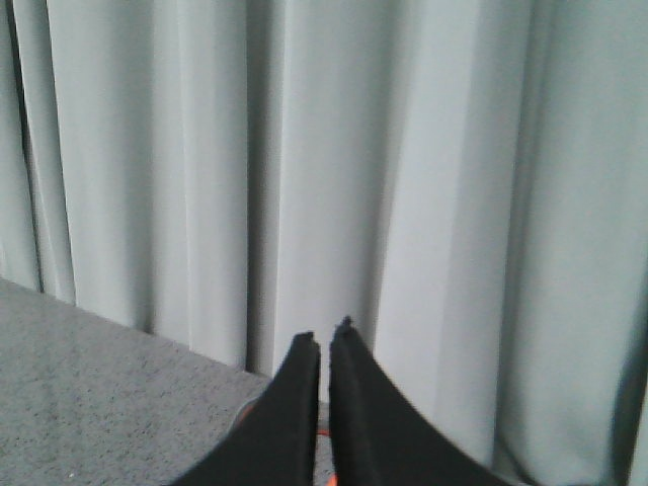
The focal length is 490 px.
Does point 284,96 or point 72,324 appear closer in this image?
point 284,96

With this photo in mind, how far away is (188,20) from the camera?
0.46 metres

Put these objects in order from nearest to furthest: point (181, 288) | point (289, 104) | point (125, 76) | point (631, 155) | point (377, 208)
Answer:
point (631, 155) → point (289, 104) → point (377, 208) → point (125, 76) → point (181, 288)

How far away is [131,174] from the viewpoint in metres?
0.59

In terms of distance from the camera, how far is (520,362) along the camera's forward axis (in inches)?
18.93

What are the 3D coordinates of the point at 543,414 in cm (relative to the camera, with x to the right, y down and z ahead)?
(20.9, 17.7, 48.6)

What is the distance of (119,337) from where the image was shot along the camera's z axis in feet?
1.96

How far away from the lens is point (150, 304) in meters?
0.66

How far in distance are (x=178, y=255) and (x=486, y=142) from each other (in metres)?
0.39

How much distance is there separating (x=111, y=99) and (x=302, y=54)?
25.6 centimetres

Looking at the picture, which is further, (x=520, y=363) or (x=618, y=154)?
(x=520, y=363)

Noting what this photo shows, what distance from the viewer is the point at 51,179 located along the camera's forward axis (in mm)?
627

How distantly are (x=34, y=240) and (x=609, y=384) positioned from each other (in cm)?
71.6

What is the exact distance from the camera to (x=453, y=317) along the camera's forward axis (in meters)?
0.45

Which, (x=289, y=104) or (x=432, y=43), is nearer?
(x=432, y=43)

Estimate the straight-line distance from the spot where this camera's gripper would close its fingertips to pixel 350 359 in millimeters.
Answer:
23

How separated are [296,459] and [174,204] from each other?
1.838 feet

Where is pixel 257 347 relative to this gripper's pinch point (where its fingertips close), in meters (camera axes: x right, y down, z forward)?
(-0.085, 0.106, 0.477)

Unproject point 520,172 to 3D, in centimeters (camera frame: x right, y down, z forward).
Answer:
(16.8, -5.2, 43.2)

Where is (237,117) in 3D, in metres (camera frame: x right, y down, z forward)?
(-0.091, -0.115, 0.500)

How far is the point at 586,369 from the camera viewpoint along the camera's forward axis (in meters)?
0.45

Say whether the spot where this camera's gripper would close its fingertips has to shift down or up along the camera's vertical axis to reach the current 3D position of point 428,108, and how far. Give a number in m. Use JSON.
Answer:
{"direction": "up", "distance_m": 0.134}

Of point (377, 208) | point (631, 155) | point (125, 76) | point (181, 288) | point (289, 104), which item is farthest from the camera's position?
point (181, 288)

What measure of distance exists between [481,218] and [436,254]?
50 millimetres

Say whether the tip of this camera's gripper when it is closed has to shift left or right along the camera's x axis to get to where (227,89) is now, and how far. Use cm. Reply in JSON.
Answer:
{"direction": "left", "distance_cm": 9.9}

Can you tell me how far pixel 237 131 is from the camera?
50.5cm

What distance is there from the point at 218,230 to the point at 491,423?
338mm
